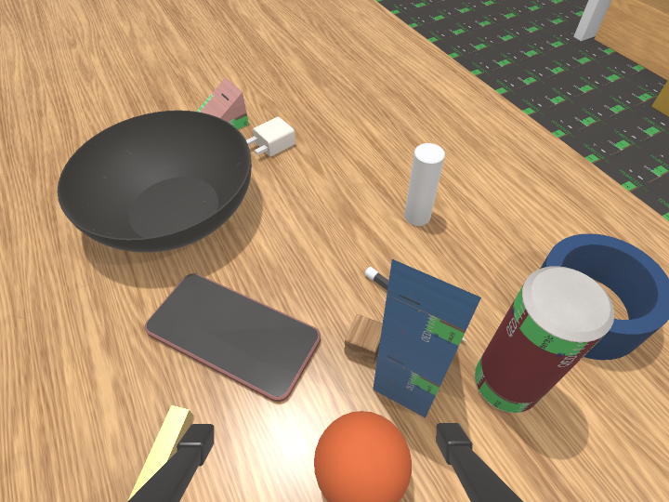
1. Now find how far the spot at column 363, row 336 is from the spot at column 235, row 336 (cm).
11.4cm
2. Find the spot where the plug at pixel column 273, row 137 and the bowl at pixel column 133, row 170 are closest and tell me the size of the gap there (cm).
3.5cm
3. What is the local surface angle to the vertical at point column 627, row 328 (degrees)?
89 deg
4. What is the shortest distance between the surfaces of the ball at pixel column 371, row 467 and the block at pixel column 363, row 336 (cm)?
5.3cm
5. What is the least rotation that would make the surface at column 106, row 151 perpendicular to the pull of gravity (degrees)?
67 deg
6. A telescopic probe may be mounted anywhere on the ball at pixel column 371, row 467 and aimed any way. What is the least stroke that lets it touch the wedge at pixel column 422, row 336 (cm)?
2.8cm
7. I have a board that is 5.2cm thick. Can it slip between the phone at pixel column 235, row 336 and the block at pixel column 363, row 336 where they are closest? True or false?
False
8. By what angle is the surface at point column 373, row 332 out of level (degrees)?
0 deg
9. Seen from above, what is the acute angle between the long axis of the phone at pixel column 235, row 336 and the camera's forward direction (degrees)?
62 deg
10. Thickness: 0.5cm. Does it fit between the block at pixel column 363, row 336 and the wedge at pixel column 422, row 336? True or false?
True
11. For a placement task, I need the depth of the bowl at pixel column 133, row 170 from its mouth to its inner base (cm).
5.9cm
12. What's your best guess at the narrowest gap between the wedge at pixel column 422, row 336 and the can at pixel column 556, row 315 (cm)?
2.0cm
